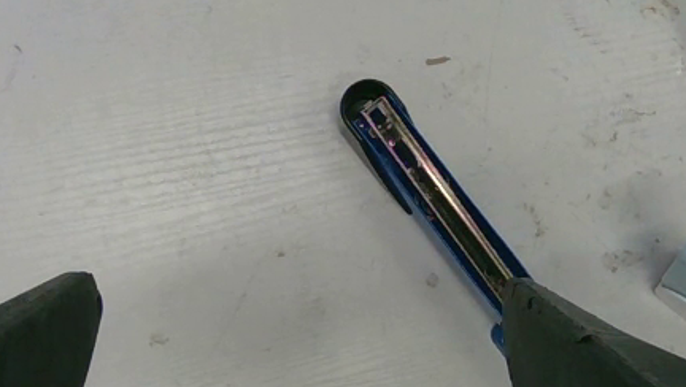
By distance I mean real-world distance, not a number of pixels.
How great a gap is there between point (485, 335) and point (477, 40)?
14.9 centimetres

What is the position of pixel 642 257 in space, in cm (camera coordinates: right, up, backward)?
(15.5, -3.4, -36.0)

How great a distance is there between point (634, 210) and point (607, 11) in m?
0.104

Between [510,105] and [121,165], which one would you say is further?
[510,105]

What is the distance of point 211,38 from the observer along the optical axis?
1.099 ft

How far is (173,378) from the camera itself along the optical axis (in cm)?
32.8

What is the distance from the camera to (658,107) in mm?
364

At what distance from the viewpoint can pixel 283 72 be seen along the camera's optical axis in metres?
0.339

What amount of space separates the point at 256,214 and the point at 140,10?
0.114 meters

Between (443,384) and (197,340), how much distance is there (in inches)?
4.90

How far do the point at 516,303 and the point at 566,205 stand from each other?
230mm

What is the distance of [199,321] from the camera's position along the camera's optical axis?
1.083 feet

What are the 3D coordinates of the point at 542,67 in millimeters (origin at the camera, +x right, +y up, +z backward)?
(102, 64, -356)

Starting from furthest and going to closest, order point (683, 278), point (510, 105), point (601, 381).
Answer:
1. point (510, 105)
2. point (683, 278)
3. point (601, 381)

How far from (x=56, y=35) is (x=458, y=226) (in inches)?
8.30

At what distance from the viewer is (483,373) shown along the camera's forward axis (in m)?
0.348

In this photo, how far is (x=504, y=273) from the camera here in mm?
324

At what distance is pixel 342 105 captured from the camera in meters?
0.318

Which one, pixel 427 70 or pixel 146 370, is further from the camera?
pixel 427 70

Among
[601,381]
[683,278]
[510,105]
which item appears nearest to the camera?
[601,381]

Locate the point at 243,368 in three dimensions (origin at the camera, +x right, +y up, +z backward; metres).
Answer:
(-0.048, -0.086, -0.332)

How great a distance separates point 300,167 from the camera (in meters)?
0.339

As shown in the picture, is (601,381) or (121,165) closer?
(601,381)
